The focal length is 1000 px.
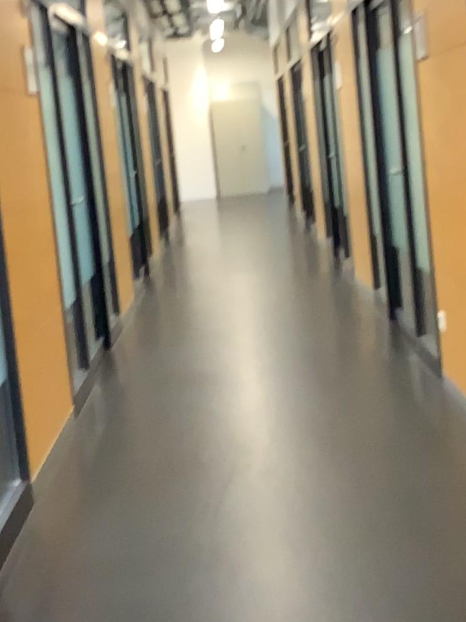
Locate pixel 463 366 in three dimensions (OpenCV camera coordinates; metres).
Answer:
(1.01, 0.24, 4.38)

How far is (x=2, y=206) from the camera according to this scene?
3.81 metres

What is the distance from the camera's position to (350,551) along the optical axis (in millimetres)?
3158

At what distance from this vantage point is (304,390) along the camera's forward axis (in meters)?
4.96

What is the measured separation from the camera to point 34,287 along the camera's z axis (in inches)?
162

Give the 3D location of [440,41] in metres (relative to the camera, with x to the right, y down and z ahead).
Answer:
(0.87, -1.13, 4.09)

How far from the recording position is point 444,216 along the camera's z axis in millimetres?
4334

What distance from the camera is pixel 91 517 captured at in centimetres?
366

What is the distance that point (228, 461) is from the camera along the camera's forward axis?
160 inches

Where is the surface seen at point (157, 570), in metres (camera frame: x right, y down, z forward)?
(-0.23, 0.79, 3.17)

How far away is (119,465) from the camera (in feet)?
13.8

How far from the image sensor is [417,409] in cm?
451
